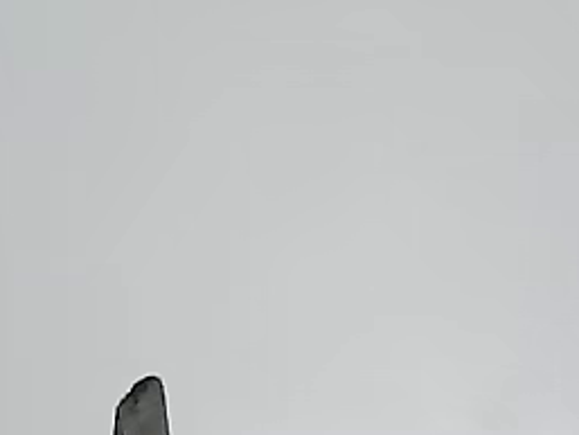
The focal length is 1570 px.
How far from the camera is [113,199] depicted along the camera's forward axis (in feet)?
1.047

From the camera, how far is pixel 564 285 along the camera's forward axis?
29.8 cm

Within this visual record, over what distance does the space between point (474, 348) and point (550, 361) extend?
0.049 feet

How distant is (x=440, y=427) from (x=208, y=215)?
6.5 cm

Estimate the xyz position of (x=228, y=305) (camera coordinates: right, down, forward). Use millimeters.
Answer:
(-12, 17, 305)

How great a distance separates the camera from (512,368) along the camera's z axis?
0.292m

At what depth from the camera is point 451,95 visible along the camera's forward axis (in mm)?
320

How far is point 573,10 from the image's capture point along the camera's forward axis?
32.6 centimetres

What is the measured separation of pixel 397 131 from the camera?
31.8cm

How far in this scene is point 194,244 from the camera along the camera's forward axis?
0.312 m

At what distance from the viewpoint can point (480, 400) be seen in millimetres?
290

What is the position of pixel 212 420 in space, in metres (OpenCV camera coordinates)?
(-0.015, 0.038, 0.294)

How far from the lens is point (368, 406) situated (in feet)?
0.957

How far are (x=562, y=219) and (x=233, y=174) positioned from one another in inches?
2.64

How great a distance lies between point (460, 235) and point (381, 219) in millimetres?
16

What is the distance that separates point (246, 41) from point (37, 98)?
4.7cm

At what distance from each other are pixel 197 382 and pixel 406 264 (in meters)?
0.047

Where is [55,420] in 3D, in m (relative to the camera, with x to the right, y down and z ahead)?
(-0.046, 0.039, 0.298)
